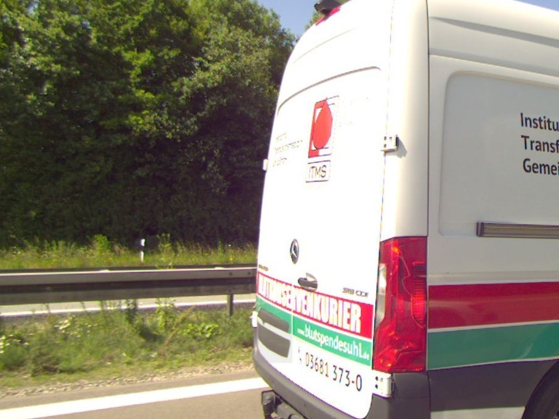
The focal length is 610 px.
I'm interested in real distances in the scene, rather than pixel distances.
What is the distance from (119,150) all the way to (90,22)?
27684mm

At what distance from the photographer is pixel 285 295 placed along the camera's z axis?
2446mm

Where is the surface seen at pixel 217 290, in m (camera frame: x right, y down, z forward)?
(-0.22, 0.29, 2.34)

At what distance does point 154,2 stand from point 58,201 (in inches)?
1054

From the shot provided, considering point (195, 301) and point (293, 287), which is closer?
point (195, 301)

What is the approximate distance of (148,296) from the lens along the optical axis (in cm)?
226

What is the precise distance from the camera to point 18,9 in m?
2.18

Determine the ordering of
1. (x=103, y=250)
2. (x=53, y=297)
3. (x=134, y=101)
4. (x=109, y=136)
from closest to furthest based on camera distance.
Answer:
1. (x=53, y=297)
2. (x=103, y=250)
3. (x=109, y=136)
4. (x=134, y=101)

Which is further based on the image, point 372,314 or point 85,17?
point 372,314

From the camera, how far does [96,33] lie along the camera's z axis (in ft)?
7.35

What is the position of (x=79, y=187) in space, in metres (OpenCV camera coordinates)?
(-8.43, -0.92, 28.26)

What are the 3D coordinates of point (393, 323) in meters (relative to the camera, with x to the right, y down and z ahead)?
(0.47, 0.46, 2.48)

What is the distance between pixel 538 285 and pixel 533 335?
239mm

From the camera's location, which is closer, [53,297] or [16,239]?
[53,297]

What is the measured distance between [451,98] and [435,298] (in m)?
0.95

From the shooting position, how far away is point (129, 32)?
7.53 feet

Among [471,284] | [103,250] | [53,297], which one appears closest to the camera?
[53,297]

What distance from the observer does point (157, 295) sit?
2.28 metres

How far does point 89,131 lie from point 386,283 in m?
29.3

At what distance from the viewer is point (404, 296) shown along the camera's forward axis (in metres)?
2.63

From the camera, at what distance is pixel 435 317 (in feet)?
8.29

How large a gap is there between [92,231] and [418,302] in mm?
27079

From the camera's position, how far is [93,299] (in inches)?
87.0
